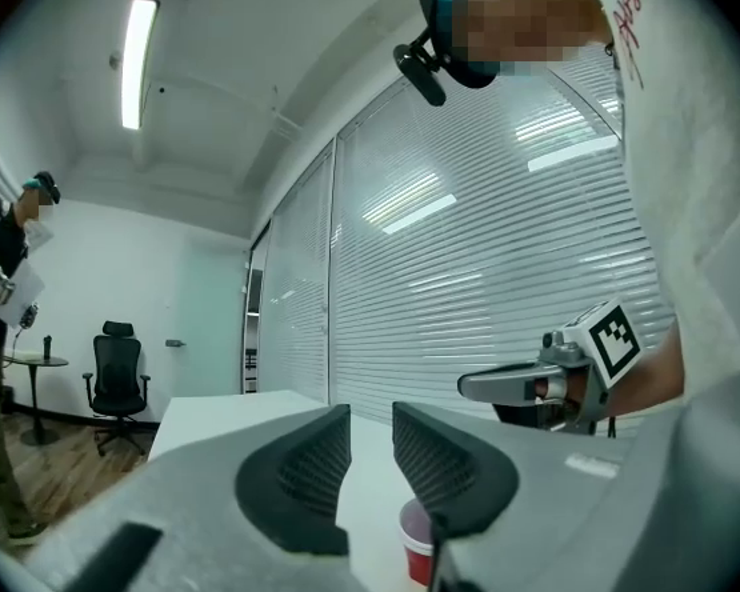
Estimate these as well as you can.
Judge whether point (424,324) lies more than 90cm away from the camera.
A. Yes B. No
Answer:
B
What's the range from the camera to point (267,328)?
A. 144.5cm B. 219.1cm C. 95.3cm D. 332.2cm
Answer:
A
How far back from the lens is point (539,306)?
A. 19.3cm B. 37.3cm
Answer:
B
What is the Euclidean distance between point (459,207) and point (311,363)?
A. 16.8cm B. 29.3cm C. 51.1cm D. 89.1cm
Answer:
D
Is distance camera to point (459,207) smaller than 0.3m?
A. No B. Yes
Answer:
A
